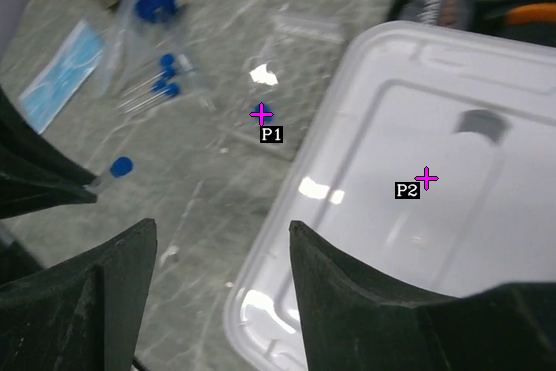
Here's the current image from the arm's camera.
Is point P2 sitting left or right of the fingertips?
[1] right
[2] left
1
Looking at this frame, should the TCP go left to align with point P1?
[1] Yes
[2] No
2
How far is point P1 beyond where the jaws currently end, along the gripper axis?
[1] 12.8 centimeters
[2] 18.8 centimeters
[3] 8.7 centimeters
1
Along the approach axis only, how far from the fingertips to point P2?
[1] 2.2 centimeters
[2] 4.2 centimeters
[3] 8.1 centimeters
3
